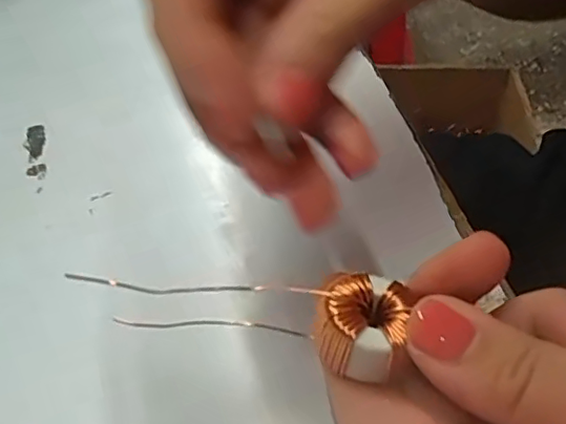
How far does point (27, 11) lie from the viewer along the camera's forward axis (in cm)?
31.4

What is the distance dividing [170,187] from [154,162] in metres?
0.013

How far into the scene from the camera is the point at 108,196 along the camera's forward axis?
0.729 ft

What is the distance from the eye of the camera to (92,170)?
0.751ft

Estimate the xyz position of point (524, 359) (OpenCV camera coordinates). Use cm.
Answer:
(4.7, 2.9, 11.5)

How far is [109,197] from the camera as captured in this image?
0.222 m

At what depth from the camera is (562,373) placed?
10.7 cm

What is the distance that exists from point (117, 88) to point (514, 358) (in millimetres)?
196

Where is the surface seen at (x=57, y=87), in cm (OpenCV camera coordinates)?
(-10.2, -5.6, 26.5)

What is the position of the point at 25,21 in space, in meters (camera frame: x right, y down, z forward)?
(-0.134, -0.100, 0.306)

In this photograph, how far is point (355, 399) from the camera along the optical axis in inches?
5.08

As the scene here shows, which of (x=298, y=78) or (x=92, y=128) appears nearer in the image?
(x=298, y=78)

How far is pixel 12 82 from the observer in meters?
0.273

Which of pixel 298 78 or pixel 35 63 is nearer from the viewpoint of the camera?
pixel 298 78

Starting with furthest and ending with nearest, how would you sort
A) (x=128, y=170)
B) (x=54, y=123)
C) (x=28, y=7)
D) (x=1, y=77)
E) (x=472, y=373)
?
1. (x=28, y=7)
2. (x=1, y=77)
3. (x=54, y=123)
4. (x=128, y=170)
5. (x=472, y=373)

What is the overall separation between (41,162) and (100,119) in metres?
0.029

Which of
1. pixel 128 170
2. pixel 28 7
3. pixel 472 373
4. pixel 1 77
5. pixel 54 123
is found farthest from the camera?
pixel 28 7

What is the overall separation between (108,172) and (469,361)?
158 mm

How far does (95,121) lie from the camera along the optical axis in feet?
0.797

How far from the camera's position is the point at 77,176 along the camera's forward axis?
0.230m

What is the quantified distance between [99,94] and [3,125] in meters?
0.045
